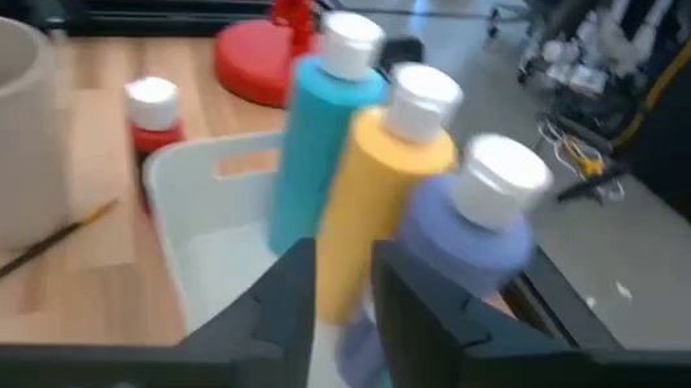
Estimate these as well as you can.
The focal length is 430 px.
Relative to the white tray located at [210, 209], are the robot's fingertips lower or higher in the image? lower
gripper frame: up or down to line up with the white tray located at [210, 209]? down
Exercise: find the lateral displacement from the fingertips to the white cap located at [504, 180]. right by 5.4 centimetres
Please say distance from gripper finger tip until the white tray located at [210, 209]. 19.7 centimetres
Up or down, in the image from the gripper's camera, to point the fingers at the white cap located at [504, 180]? up
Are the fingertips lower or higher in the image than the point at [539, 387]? higher
